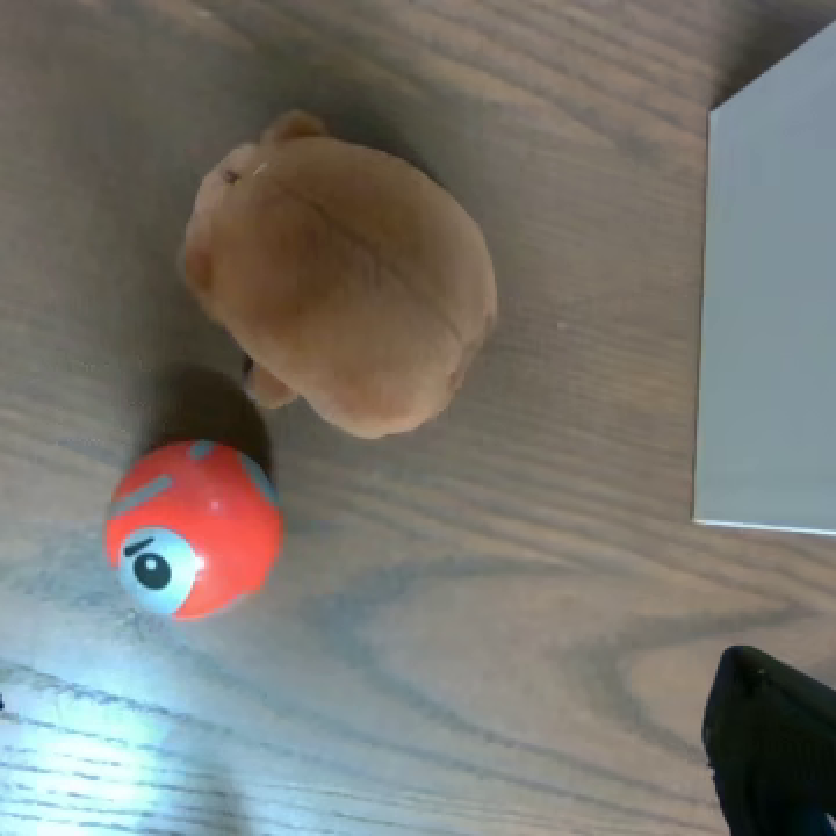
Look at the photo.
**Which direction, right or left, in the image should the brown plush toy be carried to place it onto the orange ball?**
left

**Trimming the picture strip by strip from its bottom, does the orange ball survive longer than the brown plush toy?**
no

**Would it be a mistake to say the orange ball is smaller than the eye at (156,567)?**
yes

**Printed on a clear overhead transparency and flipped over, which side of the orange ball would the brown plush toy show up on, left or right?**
left

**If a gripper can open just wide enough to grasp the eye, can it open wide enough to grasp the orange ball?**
no

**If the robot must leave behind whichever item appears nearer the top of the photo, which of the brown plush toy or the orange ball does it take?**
the orange ball

